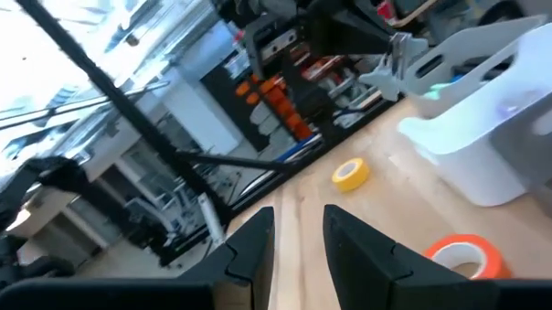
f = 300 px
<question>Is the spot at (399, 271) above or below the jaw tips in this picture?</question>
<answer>below</answer>
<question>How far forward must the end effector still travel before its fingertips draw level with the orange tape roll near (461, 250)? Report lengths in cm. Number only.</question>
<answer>11.7</answer>
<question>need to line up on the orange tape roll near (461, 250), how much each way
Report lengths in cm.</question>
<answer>right 15.8 and down 10.2</answer>
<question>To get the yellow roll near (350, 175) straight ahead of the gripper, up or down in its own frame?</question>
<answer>down</answer>
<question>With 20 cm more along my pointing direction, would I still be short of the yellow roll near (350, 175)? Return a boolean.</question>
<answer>true</answer>
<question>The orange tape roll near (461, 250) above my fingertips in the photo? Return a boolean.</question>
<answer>false</answer>
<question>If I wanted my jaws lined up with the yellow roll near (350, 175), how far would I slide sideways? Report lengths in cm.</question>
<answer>right 12.5</answer>
